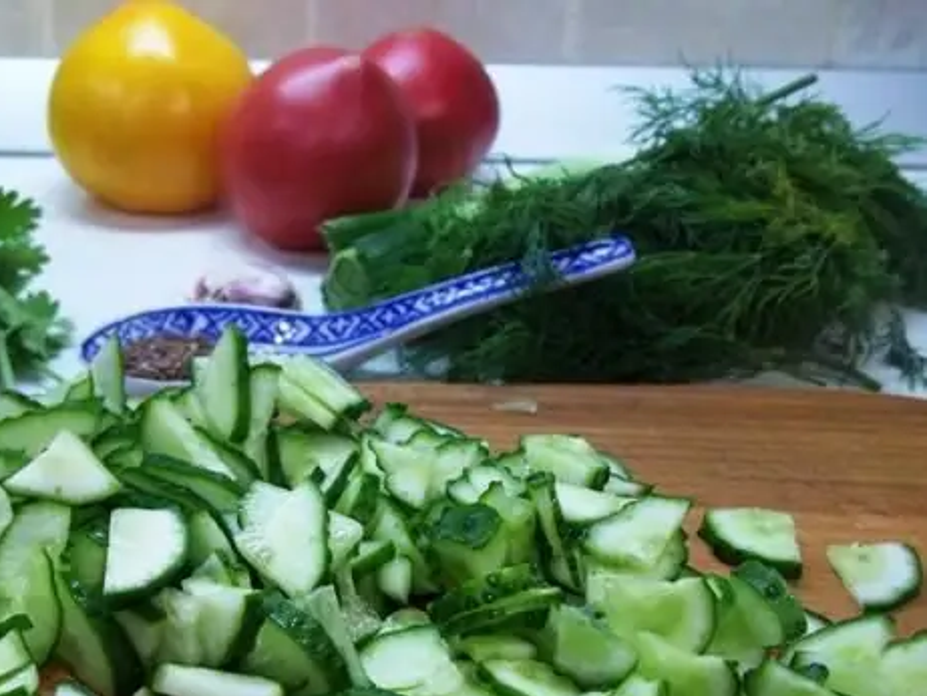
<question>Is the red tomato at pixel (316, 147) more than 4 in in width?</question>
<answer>No.</answer>
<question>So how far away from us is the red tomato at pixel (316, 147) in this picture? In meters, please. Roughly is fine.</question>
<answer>0.64 m.</answer>
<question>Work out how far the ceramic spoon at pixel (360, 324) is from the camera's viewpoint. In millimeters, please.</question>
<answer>592 mm.</answer>
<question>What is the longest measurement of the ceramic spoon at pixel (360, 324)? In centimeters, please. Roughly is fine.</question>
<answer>14 cm.</answer>
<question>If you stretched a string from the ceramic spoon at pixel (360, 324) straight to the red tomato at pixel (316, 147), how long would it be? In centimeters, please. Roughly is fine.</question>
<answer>8 cm.</answer>
